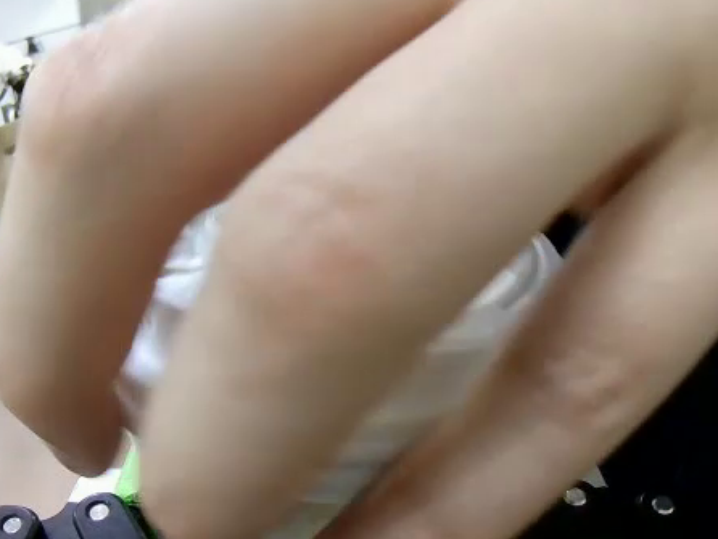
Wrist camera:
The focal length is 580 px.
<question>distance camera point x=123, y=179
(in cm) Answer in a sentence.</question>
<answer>It's roughly 5.8 cm from the lens.</answer>
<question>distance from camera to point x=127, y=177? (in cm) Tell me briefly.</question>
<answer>Around 5.8 cm.</answer>
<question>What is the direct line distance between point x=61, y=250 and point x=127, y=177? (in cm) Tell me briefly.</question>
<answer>Straight line: 1.2 cm.</answer>
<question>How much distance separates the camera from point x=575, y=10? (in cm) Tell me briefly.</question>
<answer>About 5.2 cm.</answer>
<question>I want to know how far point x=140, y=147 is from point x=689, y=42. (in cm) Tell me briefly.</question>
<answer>roughly 6.0 cm</answer>
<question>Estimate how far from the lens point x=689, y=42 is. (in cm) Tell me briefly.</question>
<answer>Approximately 5.3 cm.</answer>
